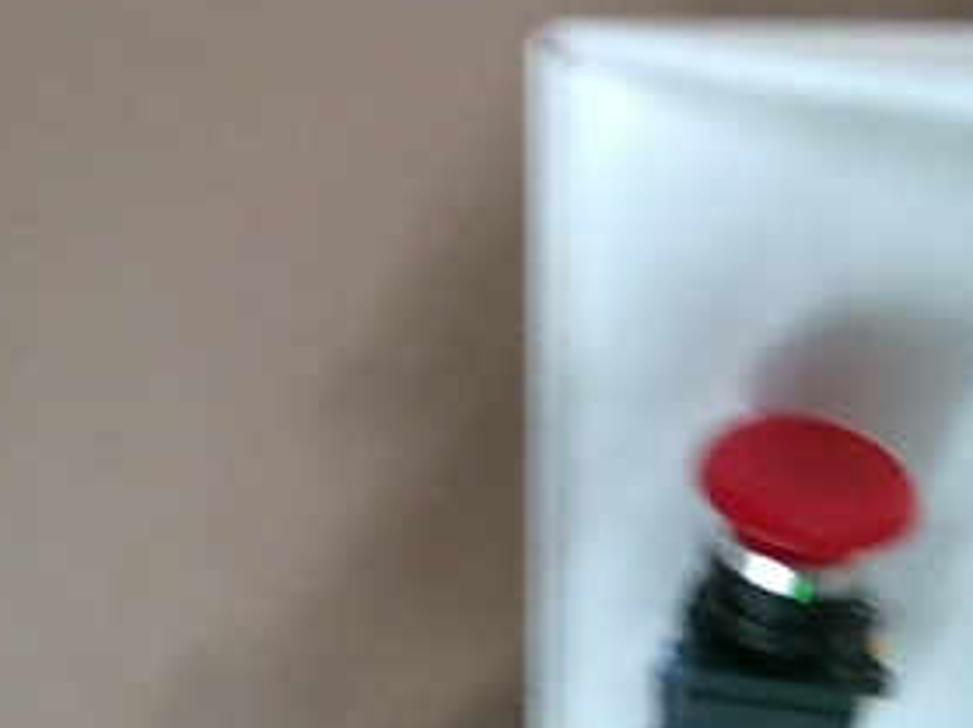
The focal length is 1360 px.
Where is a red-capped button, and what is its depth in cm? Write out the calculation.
Position in the image: (803, 491)
Opposite edges: (709, 452), (904, 530)
Apparent size = sqrt((904 - 709)^2 + (530 - 452)^2) = 210 px
Physical size: about 3.6 cm
Depth = focal length * physical size / apparent size = 1360 * 3.6 / 210 = 23.3 cm
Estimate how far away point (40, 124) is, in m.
0.42
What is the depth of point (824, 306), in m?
0.24
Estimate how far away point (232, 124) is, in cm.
40.6
